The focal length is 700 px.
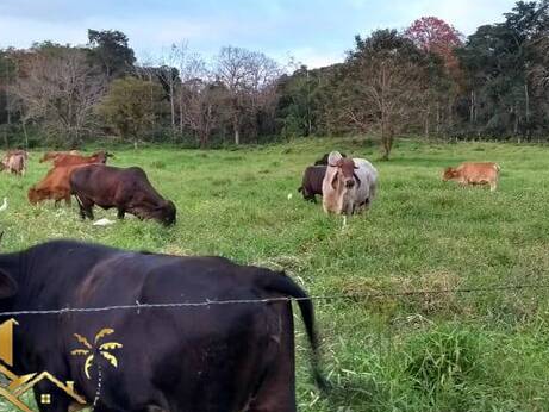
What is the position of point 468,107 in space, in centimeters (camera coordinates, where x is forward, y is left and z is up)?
(5108, -1432, 725)

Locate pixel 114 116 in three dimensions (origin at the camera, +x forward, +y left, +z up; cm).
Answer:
(4617, 1047, 590)

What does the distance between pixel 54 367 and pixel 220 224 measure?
7.59 m

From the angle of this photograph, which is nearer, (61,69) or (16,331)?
(16,331)

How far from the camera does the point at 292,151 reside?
36.2 m

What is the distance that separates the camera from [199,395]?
8.74 ft

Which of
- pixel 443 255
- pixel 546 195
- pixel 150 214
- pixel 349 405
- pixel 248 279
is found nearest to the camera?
pixel 248 279

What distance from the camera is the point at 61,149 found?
148ft

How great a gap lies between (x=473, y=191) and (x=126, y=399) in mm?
13708

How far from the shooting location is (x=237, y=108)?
4899 centimetres

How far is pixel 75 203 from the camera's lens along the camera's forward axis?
15.5m

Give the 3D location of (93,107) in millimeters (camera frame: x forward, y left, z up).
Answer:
(47743, 12265, 6656)

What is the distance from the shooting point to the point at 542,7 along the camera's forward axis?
154 ft

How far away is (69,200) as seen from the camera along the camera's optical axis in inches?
571

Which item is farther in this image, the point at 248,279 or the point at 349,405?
the point at 349,405

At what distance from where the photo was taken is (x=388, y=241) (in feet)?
28.4

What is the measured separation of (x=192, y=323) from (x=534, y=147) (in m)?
36.0

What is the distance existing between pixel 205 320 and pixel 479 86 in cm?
5060

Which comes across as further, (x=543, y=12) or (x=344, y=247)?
(x=543, y=12)

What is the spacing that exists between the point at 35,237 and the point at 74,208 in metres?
5.34

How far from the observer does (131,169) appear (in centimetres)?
1229

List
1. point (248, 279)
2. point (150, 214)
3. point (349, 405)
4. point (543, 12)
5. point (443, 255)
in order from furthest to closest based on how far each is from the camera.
point (543, 12) → point (150, 214) → point (443, 255) → point (349, 405) → point (248, 279)

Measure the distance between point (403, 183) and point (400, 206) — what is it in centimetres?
479
